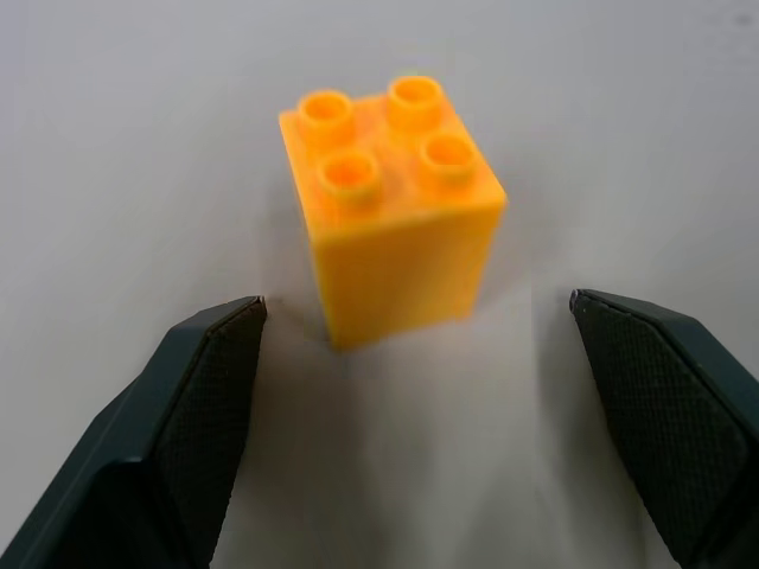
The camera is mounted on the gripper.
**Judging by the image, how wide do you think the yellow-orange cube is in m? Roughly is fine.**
0.03m

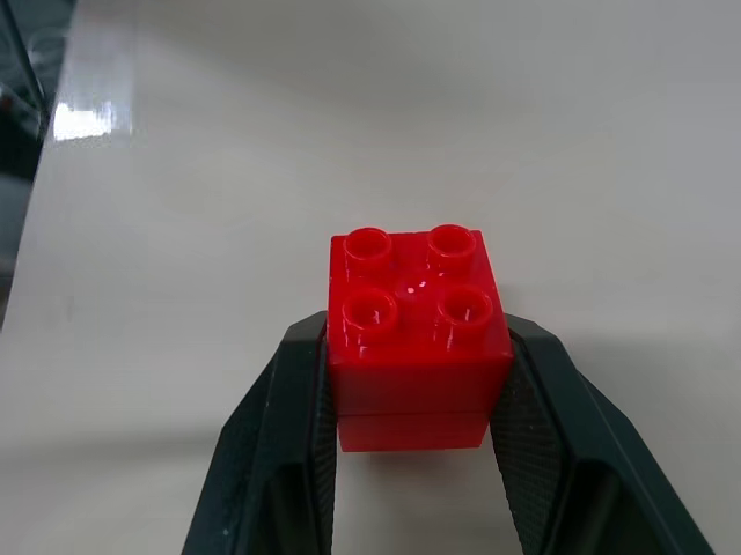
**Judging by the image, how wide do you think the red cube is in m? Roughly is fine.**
0.03m

